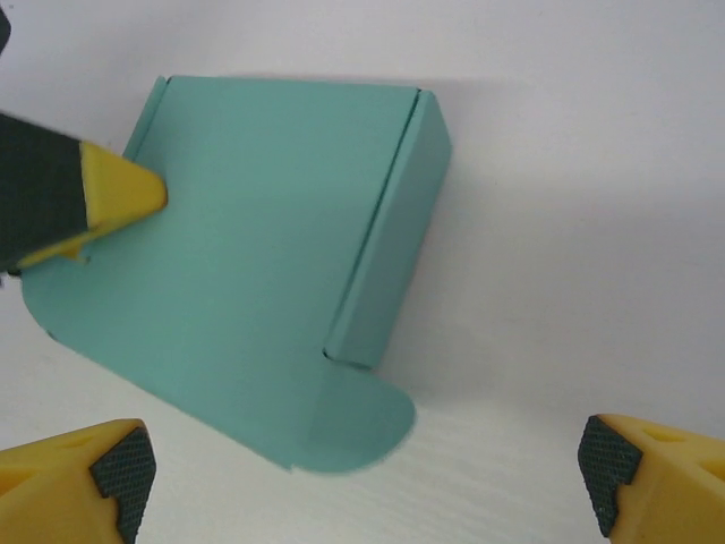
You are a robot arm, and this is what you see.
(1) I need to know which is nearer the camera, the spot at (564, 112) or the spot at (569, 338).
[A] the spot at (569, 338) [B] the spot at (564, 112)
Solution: A
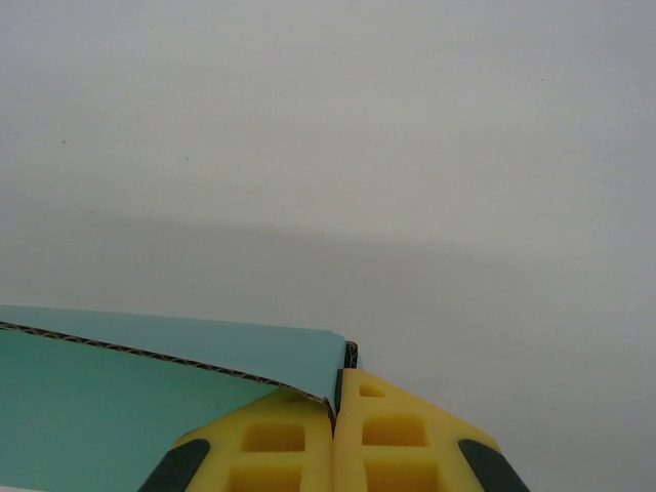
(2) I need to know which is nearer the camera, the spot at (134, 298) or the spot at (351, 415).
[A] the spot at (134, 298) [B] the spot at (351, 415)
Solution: B
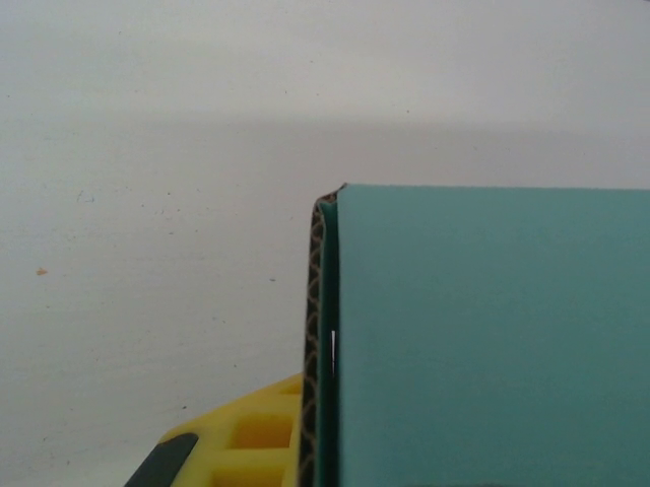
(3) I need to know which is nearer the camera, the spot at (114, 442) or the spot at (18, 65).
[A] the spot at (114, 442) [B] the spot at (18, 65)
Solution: A
